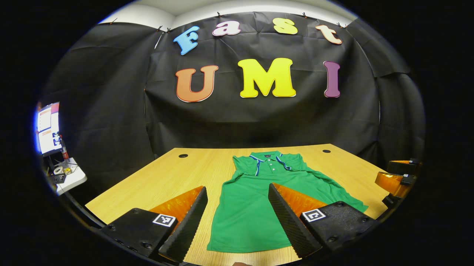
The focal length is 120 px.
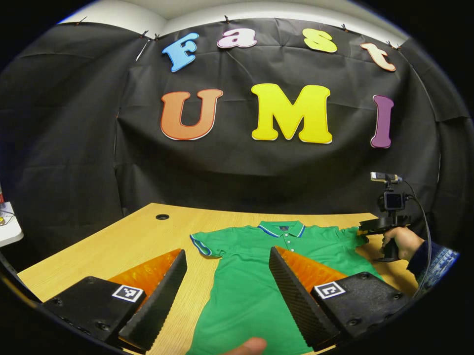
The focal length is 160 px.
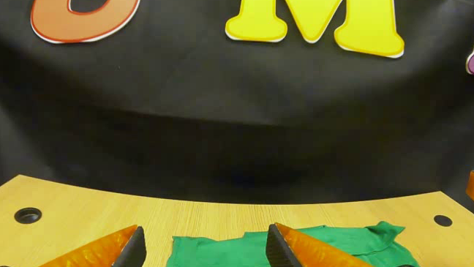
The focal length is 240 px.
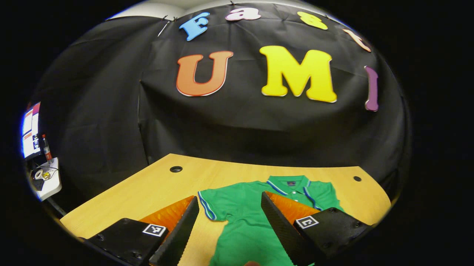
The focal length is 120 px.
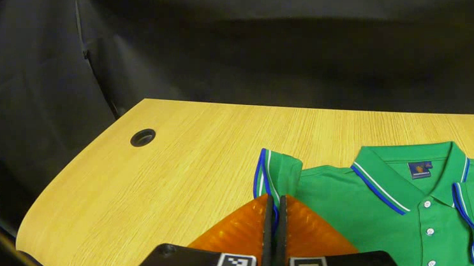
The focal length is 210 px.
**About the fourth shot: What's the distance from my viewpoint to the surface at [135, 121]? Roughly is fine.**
About 559 mm.

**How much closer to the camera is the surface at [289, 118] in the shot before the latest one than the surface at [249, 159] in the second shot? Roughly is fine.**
196 mm.

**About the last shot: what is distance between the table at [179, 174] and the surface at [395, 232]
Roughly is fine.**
About 319 mm.

